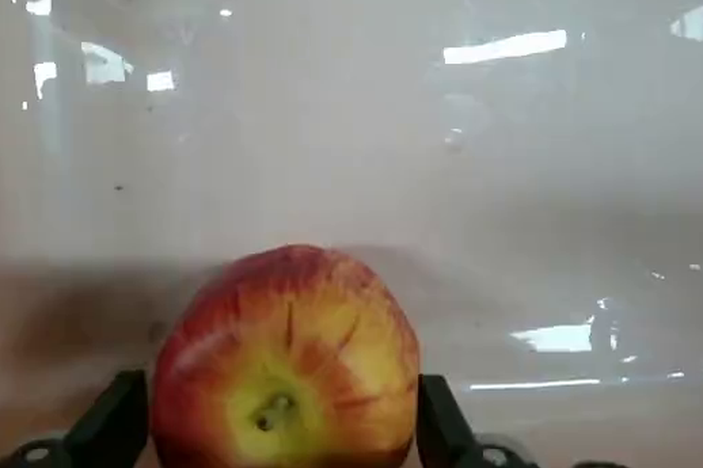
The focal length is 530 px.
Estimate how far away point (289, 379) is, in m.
0.114
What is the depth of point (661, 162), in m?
0.166
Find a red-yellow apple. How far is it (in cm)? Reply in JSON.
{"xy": [287, 380], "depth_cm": 11.4}
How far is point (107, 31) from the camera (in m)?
0.169
